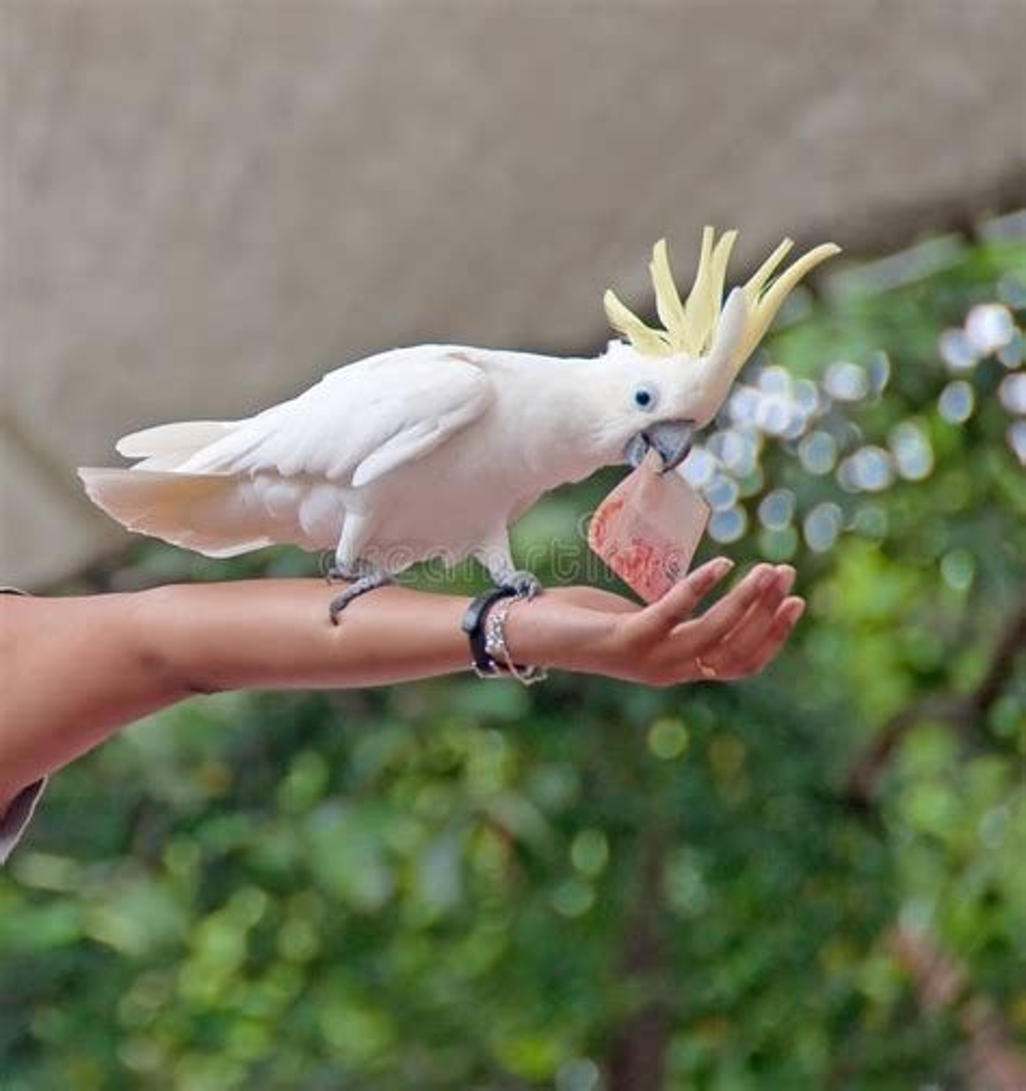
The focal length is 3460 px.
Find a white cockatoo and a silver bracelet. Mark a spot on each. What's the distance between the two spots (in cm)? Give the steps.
White cockatoo: pixel (449, 436), depth: about 195.2 cm
Silver bracelet: pixel (503, 648), depth: about 191.0 cm
Difference across the image: about 12.2 cm
Depth difference = 195.2 - 191.0 = 4.2 cm
Distance = sqrt(difference across the image^2 + depth difference^2) = sqrt(12.2^2 + 4.2^2) = 12.9 cm
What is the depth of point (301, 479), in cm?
199.3
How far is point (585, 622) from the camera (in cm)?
187.9
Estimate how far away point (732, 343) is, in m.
1.903
